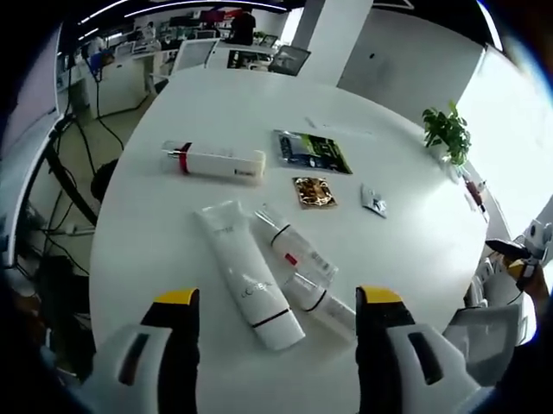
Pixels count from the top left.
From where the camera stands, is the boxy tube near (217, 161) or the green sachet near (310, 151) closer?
boxy tube
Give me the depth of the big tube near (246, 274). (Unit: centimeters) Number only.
16.9
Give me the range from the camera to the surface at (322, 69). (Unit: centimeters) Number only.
216.0
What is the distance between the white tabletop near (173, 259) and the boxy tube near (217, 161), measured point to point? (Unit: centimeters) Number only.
14.4
